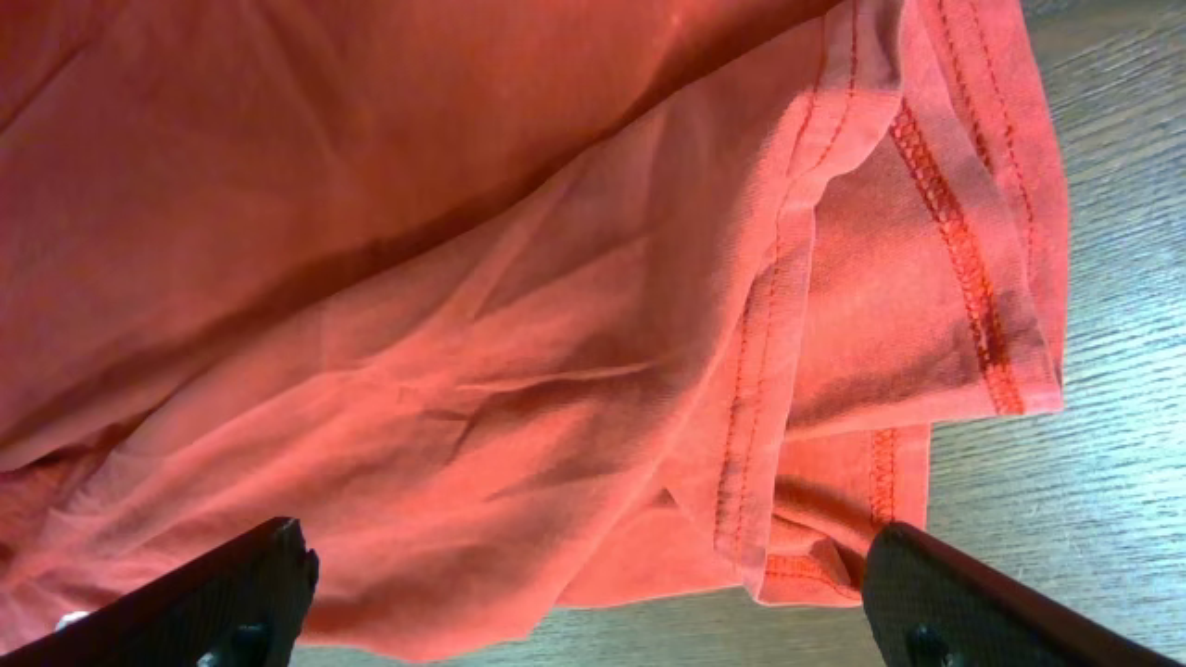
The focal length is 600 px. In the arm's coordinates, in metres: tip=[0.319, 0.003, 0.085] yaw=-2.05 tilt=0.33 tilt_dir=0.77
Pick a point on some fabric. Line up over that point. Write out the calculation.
Fabric: pixel (529, 288)
Spot straight below the gripper: (677, 372)
Gap right in the picture ≈ -0.046 m
Gap up in the picture ≈ 0.018 m
Picture right, in the arm's axes = (cos(yaw), sin(yaw)) = (cos(-2.05), sin(-2.05)) = (-0.461, -0.887)
Picture up, in the arm's axes = (-sin(yaw), cos(yaw)) = (0.887, -0.461)
Move = gap right * picture right + gap up * picture up = -0.046 * (-0.461, -0.887) + 0.018 * (0.887, -0.461) = (0.037, 0.033) m
Goal = tip + move = (0.319, 0.003) + (0.037, 0.033) = (0.356, 0.036) m
Length of the move = sqrt(0.037^2 + 0.033^2) = 0.050 m
Already lined up (within 0.02 m)? 0.050 >= 0.02, so no
